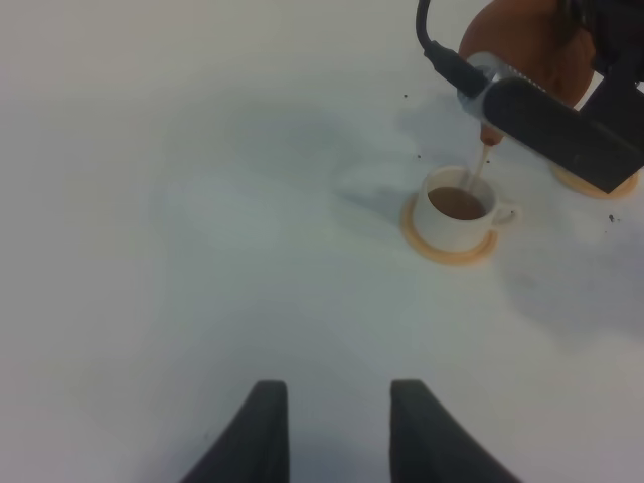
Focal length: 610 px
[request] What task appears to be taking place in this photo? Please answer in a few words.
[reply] Preparing a drink
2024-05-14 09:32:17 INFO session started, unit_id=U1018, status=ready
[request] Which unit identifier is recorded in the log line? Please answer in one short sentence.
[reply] The recorded unit identifier is U1018.
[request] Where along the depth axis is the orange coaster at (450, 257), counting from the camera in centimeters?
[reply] about 45.4 cm
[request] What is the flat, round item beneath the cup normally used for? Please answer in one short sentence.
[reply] It is normally used to protect a surface from heat, moisture and marks.
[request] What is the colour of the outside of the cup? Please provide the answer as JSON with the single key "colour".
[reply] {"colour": "white"}
